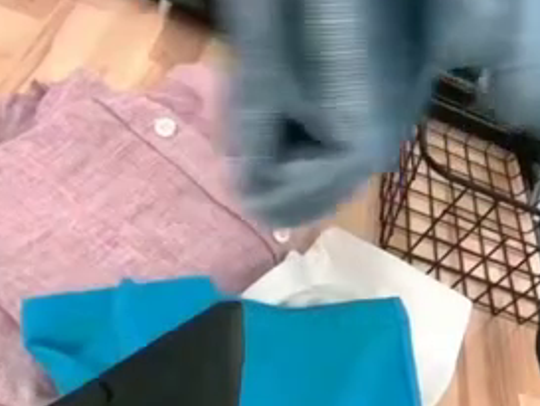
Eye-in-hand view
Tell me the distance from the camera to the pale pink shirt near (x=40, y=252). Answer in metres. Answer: 0.414
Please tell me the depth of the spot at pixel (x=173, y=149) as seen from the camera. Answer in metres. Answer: 0.521
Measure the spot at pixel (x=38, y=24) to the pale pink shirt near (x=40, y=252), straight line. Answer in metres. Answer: 0.250
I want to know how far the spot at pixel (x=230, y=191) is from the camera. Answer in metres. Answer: 0.510
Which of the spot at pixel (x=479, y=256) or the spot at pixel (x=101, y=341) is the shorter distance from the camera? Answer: spot at pixel (x=101, y=341)
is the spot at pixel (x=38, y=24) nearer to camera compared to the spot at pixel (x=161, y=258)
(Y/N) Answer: N.
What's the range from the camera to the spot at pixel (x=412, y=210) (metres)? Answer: 0.568
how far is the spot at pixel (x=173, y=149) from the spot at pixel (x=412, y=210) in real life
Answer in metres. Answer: 0.215
